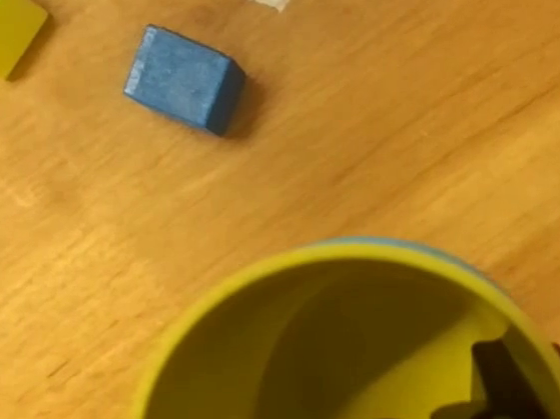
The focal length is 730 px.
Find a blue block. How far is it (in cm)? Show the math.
Pixel: (184, 82)
Opposite edges: (170, 117), (200, 44)
Apparent size = sqrt((200 - 170)^2 + (117 - 44)^2) = 79 px
True size: about 3.0 cm
Depth = focal length * true size / apparent size = 730 * 3.0 / 79 = 27.7 cm
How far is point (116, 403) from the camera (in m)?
0.32
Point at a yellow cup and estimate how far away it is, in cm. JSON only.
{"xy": [318, 350], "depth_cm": 20.0}
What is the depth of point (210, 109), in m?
0.28
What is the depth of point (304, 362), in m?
0.20
